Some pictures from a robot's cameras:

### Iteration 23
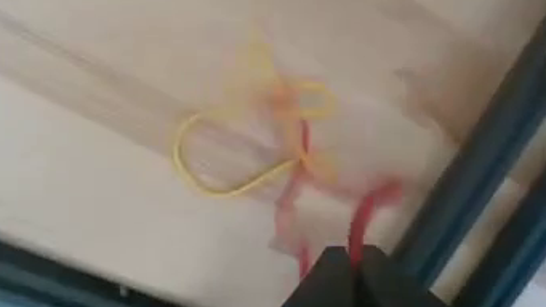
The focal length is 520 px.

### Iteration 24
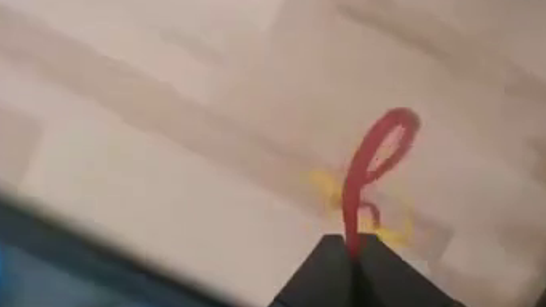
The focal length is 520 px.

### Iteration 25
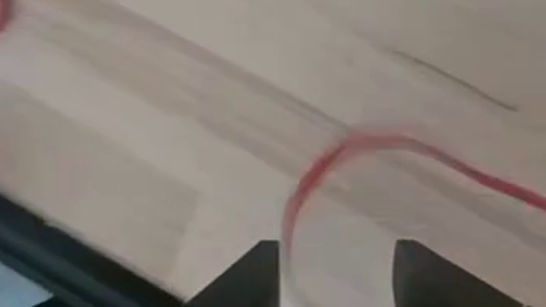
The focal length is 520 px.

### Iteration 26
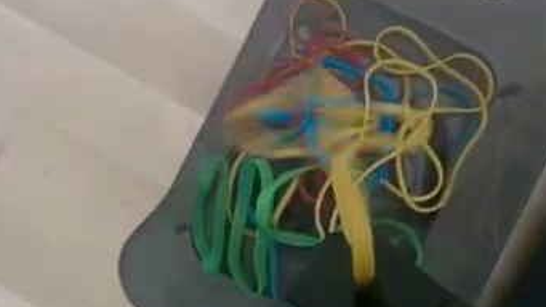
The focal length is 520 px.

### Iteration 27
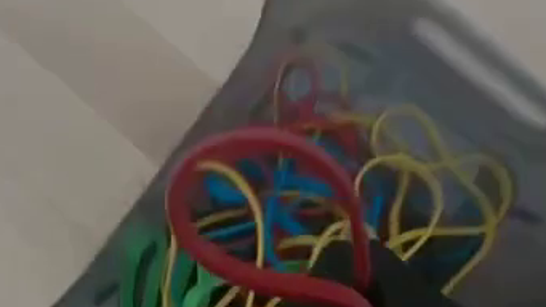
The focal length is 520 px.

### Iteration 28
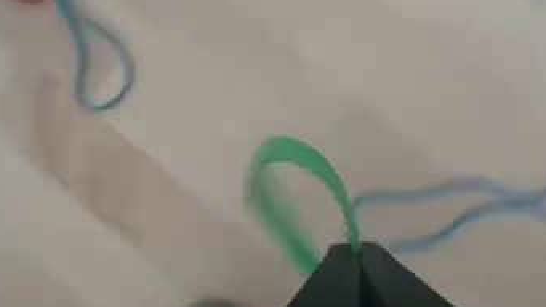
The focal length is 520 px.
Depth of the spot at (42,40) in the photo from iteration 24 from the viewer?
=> The camera is 0.283 m from the spot at (42,40) in the photo from iteration 24.
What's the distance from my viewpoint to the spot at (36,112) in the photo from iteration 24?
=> About 0.290 m.
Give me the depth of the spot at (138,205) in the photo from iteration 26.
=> 0.297 m from the camera.
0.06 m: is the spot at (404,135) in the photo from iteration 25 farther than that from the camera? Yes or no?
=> Yes.
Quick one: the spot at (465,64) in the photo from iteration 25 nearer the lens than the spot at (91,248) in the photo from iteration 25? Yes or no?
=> Yes.
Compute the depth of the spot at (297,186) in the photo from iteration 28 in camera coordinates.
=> Looks like 0.278 m.
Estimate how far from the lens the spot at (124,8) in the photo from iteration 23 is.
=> Roughly 0.222 m from the viewpoint.
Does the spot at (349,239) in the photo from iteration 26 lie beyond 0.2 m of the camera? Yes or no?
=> No.
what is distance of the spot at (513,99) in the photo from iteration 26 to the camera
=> It's 0.275 m away.
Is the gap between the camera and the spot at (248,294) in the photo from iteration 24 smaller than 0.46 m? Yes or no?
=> Yes.
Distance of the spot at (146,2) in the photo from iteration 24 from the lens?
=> Approximately 0.275 m.
